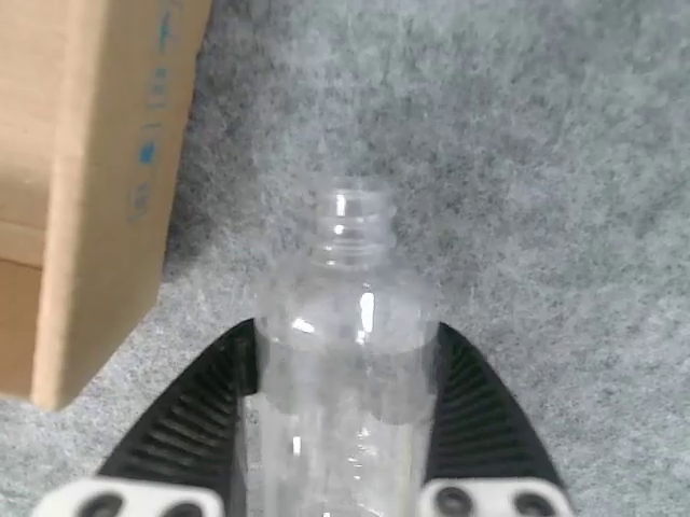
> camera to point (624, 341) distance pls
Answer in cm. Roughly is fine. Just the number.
15
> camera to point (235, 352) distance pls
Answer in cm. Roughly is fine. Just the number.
12
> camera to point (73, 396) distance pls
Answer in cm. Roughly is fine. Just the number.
9
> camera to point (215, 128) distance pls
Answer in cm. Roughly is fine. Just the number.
13
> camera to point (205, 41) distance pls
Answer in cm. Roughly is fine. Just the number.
12
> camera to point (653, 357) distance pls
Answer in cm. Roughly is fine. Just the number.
15
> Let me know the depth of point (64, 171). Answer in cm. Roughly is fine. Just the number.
7
